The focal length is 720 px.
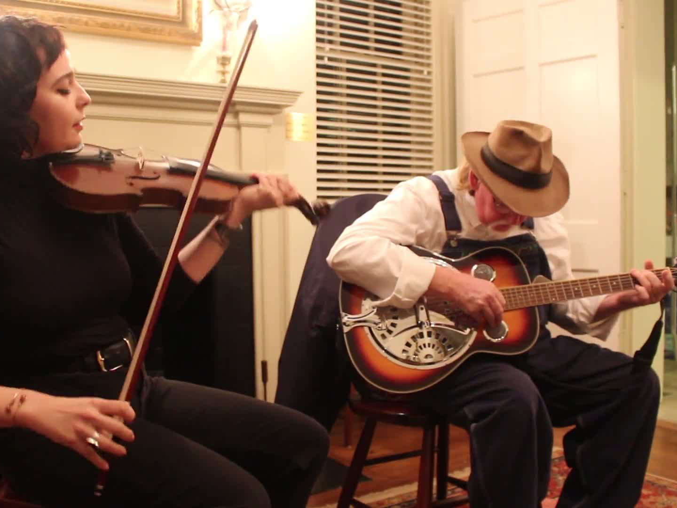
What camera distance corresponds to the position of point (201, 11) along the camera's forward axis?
273 cm

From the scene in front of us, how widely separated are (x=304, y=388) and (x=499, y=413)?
21.3 inches

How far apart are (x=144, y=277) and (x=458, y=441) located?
1847mm

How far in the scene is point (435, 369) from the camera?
1570 mm

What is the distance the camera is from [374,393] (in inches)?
65.8

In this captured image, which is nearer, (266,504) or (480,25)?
(266,504)

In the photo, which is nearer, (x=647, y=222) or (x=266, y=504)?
(x=266, y=504)

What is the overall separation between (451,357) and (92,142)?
1535mm

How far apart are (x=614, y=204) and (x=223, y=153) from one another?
61.5 inches

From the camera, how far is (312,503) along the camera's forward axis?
216 centimetres

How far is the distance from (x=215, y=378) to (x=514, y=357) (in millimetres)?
1401

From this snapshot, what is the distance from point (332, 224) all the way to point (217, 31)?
1.22 m

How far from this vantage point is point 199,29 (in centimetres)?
271

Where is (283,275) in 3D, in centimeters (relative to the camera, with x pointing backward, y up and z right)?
(-286, -9, -22)

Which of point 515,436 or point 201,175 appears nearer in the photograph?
point 201,175

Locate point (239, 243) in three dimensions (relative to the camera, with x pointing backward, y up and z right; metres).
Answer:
(-2.77, 0.04, -0.39)

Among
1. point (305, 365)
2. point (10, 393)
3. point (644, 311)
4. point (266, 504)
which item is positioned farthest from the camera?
point (644, 311)

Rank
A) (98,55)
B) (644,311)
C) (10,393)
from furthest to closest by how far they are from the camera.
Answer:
(644,311)
(98,55)
(10,393)

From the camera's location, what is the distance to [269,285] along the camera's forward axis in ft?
9.23

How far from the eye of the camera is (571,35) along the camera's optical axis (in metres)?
3.03

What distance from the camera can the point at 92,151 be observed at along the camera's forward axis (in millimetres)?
1188

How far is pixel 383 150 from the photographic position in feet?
11.4

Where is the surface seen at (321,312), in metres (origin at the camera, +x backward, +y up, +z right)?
(-1.79, -0.15, -0.04)
